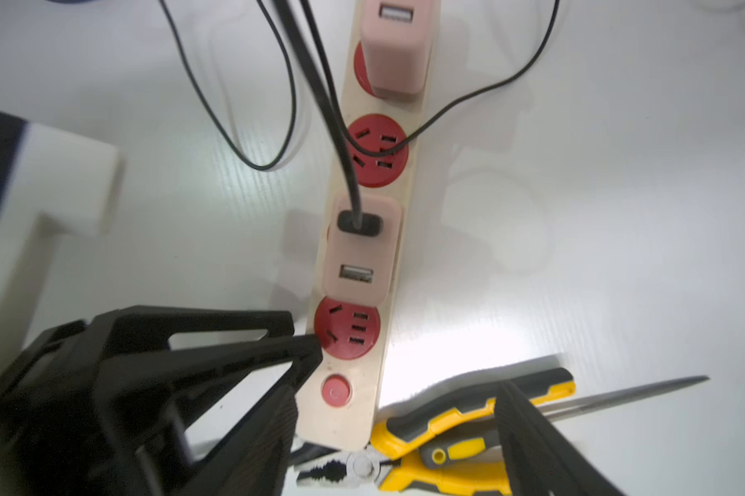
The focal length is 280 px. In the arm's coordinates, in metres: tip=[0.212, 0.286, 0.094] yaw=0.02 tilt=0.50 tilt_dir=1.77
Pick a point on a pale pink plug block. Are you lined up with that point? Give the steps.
Pale pink plug block: at (398, 23)
Going straight down, the gripper lands at: (408, 330)
Gap right in the image: about 0.001 m
Gap up in the image: about 0.127 m
Image right, in the arm's axes = (cos(yaw), sin(yaw)) = (cos(0.02), sin(0.02)) = (1.000, 0.020)
Image up, in the arm's axes = (-sin(yaw), cos(yaw)) = (-0.020, 1.000)
Move = gap right * image right + gap up * image up = 0.001 * (1.000, 0.020) + 0.127 * (-0.020, 1.000) = (-0.002, 0.127) m
Target = tip + move = (0.212, 0.286) + (-0.002, 0.127) = (0.210, 0.413) m
Distance to move = sqrt((-0.002)^2 + 0.127^2) = 0.127 m
Lined up (within 0.02 m)? 0.127 >= 0.02, so no
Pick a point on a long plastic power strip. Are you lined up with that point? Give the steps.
Long plastic power strip: at (337, 428)
Going straight down, the gripper lands at: (408, 330)
Gap right in the image: about -0.040 m
Gap up in the image: about -0.047 m
Image right, in the arm's axes = (cos(yaw), sin(yaw)) = (cos(0.02), sin(0.02)) = (1.000, 0.020)
Image up, in the arm's axes = (-sin(yaw), cos(yaw)) = (-0.020, 1.000)
Move = gap right * image right + gap up * image up = -0.040 * (1.000, 0.020) + (-0.047) * (-0.020, 1.000) = (-0.039, -0.048) m
Target = tip + move = (0.212, 0.286) + (-0.039, -0.048) = (0.173, 0.238) m
Distance to move = sqrt((-0.039)^2 + (-0.048)^2) = 0.062 m
Lined up (within 0.02 m)? 0.062 >= 0.02, so no
